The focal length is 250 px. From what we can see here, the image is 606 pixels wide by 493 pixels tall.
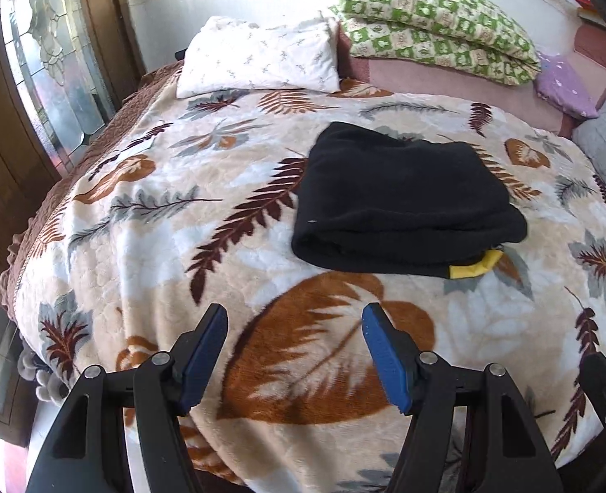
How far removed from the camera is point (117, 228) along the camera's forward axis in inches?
8.90

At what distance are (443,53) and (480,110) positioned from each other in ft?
0.58

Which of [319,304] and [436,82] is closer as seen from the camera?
[319,304]

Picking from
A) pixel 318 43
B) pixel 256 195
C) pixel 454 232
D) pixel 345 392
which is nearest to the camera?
pixel 345 392

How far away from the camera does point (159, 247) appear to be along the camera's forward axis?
22.1cm

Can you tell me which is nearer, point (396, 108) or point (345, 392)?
point (345, 392)

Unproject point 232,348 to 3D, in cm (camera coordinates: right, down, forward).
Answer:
(-4.8, 7.0, 15.9)

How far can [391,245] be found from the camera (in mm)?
179

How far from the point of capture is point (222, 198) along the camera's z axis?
26.4cm

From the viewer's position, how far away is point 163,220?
24.7 cm

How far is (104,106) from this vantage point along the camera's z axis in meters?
0.67

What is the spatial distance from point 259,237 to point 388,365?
0.557 ft

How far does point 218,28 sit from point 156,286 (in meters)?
0.69

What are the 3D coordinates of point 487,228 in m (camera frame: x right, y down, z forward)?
(0.145, -0.013, 0.160)

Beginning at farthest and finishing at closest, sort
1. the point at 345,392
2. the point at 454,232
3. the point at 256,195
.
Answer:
1. the point at 256,195
2. the point at 454,232
3. the point at 345,392

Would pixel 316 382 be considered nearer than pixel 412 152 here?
Yes

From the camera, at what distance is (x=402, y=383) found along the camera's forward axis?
6.7 centimetres

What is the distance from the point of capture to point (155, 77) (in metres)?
0.55

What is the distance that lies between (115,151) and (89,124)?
21.42 inches

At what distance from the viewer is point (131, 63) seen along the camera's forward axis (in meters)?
0.69

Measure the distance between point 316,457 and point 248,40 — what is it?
68.8cm

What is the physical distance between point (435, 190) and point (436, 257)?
0.05m

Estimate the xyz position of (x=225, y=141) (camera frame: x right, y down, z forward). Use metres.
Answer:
(-0.121, -0.163, 0.359)
